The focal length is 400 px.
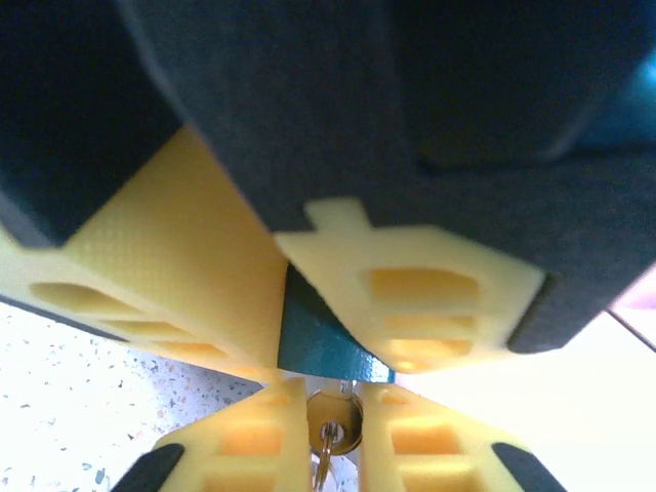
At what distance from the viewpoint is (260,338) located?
7.1 centimetres

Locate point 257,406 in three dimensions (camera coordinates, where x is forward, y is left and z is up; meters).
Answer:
(0.076, 0.014, -0.030)

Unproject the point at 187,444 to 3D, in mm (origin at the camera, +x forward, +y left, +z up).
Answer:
(64, 23, -31)

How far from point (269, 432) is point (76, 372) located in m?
0.128

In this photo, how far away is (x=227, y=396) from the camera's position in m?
0.191

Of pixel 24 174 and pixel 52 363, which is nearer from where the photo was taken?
pixel 24 174

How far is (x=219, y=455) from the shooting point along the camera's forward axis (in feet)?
0.200

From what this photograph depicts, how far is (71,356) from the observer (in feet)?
0.532

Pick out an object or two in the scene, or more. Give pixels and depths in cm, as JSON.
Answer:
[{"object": "padlock", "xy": [318, 338], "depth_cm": 7.6}, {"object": "key", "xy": [330, 436], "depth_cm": 8.7}]

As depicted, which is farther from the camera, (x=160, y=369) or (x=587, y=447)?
(x=587, y=447)

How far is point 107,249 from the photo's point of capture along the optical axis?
0.039 meters

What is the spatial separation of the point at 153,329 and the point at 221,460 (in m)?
0.022

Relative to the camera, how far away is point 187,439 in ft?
0.214

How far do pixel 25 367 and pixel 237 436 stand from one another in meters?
0.128

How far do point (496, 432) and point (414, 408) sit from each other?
1.5cm

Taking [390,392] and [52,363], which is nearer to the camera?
[390,392]

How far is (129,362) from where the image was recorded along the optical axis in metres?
0.174

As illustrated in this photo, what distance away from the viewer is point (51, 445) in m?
0.142
